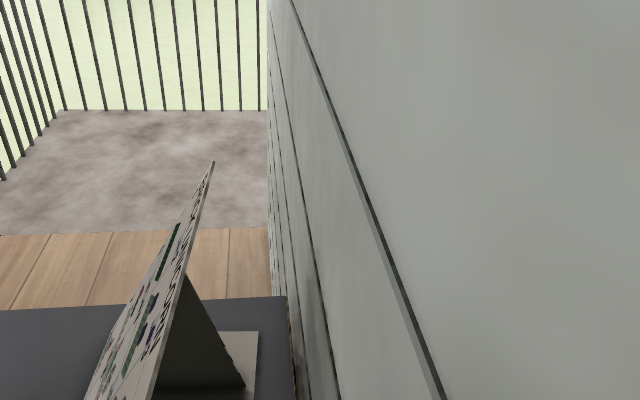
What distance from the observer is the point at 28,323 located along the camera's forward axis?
628mm

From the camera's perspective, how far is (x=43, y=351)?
23.33 inches

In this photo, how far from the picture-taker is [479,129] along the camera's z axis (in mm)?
112

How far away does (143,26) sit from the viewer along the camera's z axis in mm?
16028

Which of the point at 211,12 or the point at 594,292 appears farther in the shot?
the point at 211,12

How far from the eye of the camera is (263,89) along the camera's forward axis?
38.448 feet

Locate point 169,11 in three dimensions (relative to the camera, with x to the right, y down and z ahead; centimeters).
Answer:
(-579.6, -726.0, 1805.6)

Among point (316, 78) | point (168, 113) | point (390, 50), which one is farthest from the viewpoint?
point (168, 113)

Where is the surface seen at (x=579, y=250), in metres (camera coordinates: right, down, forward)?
(0.043, 0.008, 0.078)

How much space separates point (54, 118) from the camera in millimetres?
2829

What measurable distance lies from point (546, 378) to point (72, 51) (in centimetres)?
317.2

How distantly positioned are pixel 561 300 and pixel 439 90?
0.237 ft

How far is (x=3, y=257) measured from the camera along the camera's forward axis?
1.80 m

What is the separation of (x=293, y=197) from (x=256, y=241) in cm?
134.5

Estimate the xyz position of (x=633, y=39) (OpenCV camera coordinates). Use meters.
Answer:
(0.044, -0.023, 0.066)

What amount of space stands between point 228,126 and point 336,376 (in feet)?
8.80

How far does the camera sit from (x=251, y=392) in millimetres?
558

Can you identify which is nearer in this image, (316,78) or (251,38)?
(316,78)

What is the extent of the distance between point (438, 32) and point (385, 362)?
0.13m

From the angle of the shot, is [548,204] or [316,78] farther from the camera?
[316,78]

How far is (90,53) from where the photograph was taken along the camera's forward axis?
1330.1 centimetres

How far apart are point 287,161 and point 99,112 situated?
2.61 meters

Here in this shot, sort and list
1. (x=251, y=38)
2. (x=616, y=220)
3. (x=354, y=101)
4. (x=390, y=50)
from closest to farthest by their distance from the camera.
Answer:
(x=616, y=220), (x=390, y=50), (x=354, y=101), (x=251, y=38)
